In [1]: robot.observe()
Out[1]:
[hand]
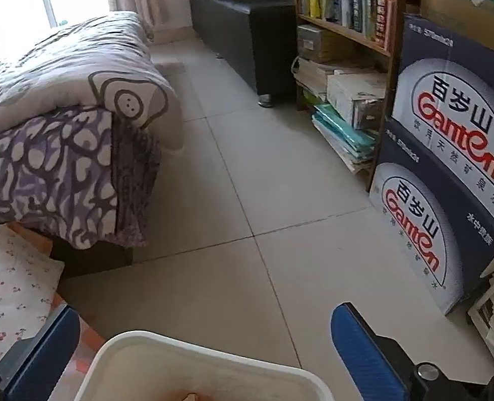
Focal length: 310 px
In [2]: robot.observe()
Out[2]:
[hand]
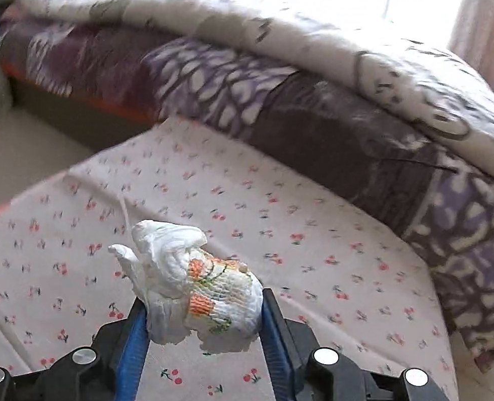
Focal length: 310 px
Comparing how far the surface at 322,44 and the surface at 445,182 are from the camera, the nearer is the surface at 445,182.
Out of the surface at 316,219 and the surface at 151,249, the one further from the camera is the surface at 316,219.
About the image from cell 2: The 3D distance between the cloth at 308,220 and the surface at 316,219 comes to 1 centimetre.
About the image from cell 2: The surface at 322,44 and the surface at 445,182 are 29 centimetres apart.
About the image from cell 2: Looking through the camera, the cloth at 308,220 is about 37 centimetres away.
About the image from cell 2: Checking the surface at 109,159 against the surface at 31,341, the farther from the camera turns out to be the surface at 109,159.
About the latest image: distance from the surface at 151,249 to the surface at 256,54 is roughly 52 centimetres
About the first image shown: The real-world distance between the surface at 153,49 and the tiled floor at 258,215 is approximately 182 centimetres.
